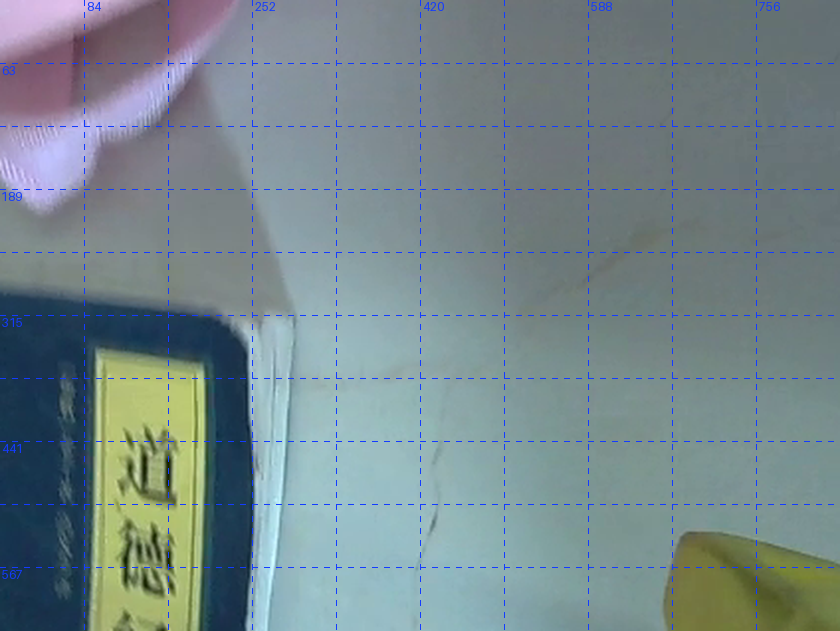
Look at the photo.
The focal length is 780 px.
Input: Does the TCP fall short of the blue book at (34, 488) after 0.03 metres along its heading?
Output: Yes
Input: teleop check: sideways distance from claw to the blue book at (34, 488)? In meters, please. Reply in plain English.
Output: The left/right displacement of the blue book at (34, 488) relative to the tool tip is 0.069 metres to the left.
